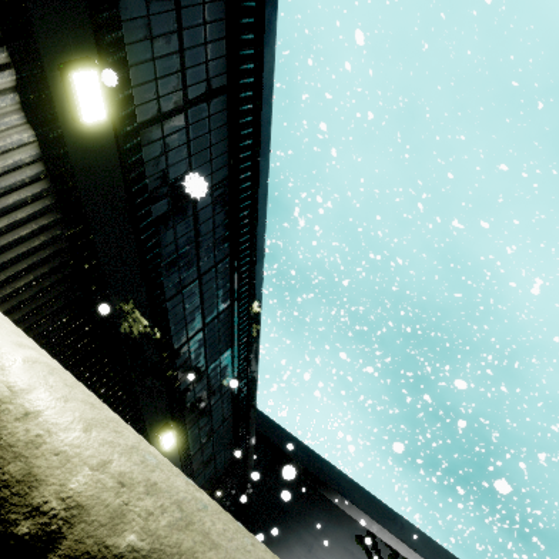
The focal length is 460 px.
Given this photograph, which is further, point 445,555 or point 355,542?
point 355,542

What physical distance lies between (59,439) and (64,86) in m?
2.78

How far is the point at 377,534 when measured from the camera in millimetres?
16427

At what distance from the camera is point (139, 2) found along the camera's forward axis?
403 cm

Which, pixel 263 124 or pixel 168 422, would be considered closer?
pixel 263 124

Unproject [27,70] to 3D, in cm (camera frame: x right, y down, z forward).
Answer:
(-188, -157, 346)

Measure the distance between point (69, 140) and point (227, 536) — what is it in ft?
11.2

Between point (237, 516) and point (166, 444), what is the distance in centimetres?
1037

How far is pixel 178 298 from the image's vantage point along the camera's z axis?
683cm

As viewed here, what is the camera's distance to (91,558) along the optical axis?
6.69 ft

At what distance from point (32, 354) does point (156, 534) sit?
1456mm

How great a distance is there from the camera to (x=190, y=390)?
8.60 m

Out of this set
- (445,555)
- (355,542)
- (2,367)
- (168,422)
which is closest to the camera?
(2,367)

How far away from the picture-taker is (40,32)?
3397 mm

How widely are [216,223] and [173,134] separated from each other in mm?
1732

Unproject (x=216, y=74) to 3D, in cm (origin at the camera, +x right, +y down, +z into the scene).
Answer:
(-73, -236, 520)

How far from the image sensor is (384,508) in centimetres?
1624

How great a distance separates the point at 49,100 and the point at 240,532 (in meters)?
3.45

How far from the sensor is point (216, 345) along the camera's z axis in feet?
28.1

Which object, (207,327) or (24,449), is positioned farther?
(207,327)

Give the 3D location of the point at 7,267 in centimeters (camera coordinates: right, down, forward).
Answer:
(-240, -12, 416)

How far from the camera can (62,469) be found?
7.53ft

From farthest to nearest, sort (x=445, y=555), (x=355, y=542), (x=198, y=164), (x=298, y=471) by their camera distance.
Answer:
(x=298, y=471) → (x=355, y=542) → (x=445, y=555) → (x=198, y=164)
